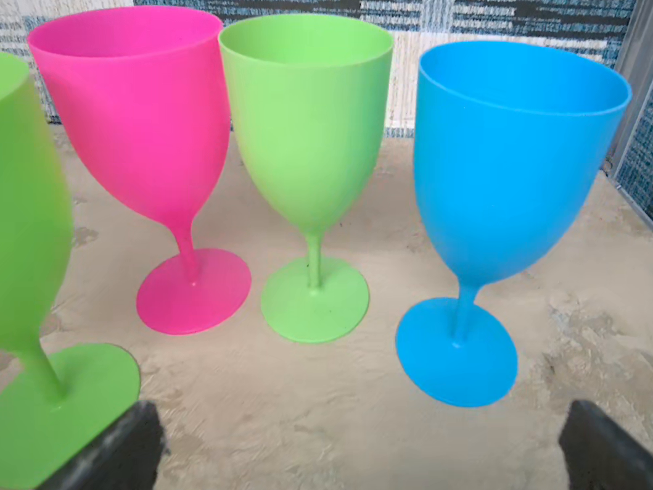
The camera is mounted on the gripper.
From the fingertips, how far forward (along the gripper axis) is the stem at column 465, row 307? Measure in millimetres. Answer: Around 125 millimetres to go.
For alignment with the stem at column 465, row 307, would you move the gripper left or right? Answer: right
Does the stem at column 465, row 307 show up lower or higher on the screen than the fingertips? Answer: In the image, the stem at column 465, row 307 appears higher than the fingertips.
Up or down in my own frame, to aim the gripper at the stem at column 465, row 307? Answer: The gripper should go down.
